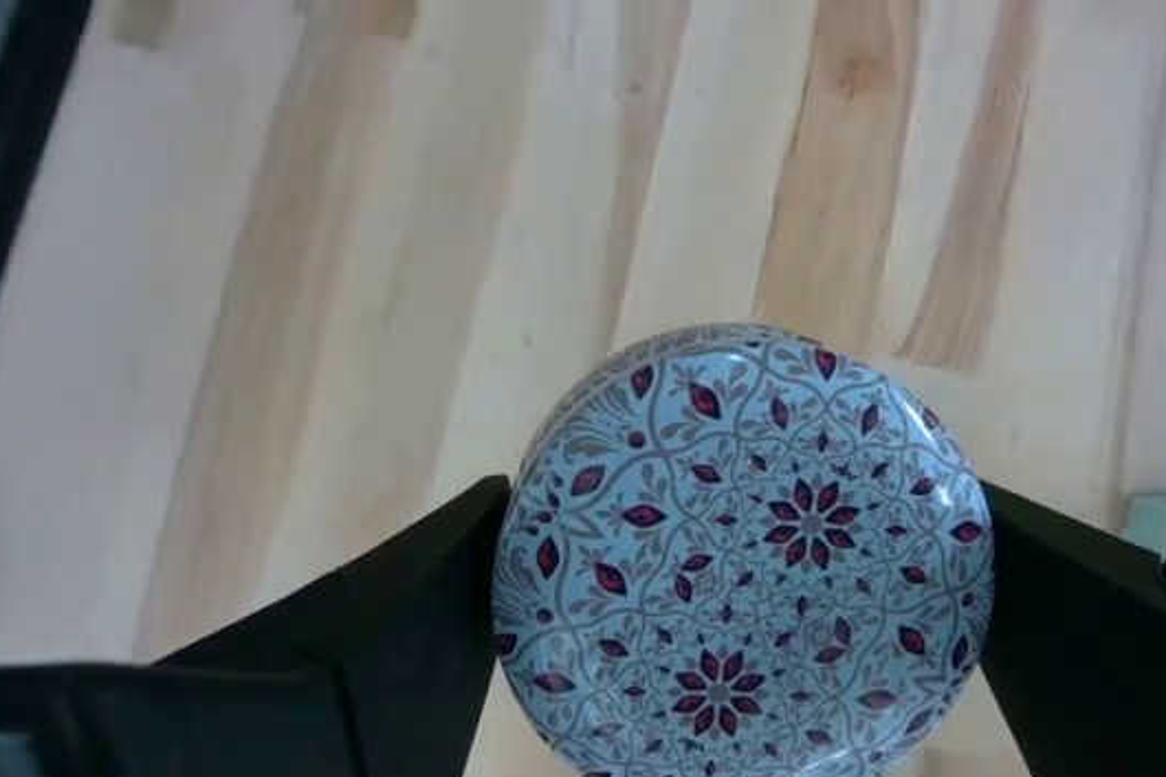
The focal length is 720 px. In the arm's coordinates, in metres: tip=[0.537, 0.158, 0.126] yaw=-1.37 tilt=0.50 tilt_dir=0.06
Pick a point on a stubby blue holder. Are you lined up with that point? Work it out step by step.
Stubby blue holder: pixel (744, 560)
Going straight down, the gripper lands at: (744, 514)
Error right in the image ≈ -0.004 m
Error up in the image ≈ -0.005 m
Image right, in the arm's axes = (cos(yaw), sin(yaw)) = (cos(-1.37), sin(-1.37)) = (0.199, -0.980)
Image up, in the arm's axes = (-sin(yaw), cos(yaw)) = (0.980, 0.199)
Move = error right * image right + error up * image up = -0.004 * (0.199, -0.980) + (-0.005) * (0.980, 0.199) = (-0.006, 0.003) m
Target = tip + move = (0.537, 0.158) + (-0.006, 0.003) = (0.531, 0.161) m
Distance to move = sqrt((-0.006)^2 + 0.003^2) = 0.007 m
Lined up (within 0.02 m)? 0.007 < 0.02, so yes
